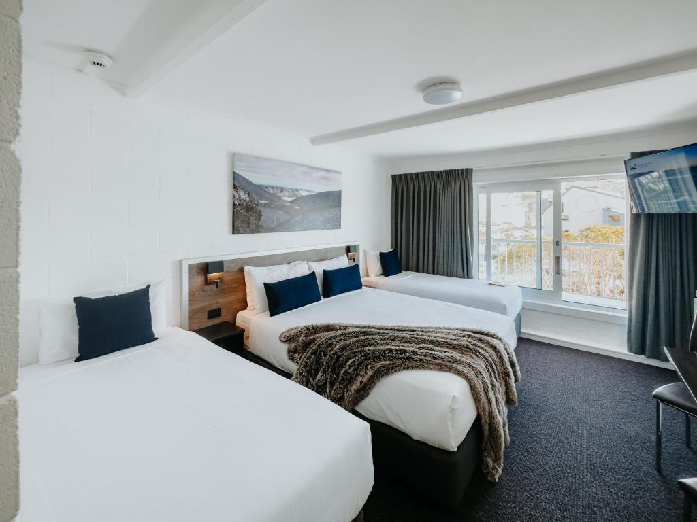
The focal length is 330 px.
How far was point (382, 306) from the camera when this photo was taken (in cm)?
323

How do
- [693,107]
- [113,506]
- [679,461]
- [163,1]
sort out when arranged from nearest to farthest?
[113,506]
[163,1]
[679,461]
[693,107]

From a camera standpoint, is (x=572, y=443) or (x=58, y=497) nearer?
(x=58, y=497)

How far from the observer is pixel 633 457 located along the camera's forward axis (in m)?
2.10

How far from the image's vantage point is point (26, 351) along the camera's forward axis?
204 cm

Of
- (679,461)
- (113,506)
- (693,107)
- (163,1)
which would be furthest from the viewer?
(693,107)

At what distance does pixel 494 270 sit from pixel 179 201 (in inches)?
162

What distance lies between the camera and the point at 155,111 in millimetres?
2570

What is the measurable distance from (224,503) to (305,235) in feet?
9.91

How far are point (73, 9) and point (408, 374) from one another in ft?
8.03

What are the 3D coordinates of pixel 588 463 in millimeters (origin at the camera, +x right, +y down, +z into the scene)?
(1490, 1257, 2053)

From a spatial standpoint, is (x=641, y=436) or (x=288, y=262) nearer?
(x=641, y=436)

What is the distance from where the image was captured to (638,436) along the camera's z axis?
7.55 ft

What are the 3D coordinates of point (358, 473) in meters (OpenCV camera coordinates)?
(0.04, 0.88, 1.37)

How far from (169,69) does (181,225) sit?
123 centimetres

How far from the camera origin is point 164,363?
2012 millimetres

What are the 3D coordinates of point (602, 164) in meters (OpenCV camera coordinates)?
(2.85, -1.08, 3.72)

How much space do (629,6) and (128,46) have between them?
8.27ft

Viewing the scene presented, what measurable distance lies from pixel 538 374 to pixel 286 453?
292cm

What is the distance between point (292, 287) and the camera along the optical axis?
314cm

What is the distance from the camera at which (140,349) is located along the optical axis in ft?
7.20

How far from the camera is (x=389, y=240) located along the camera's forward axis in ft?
17.7

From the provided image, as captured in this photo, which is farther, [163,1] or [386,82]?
[386,82]
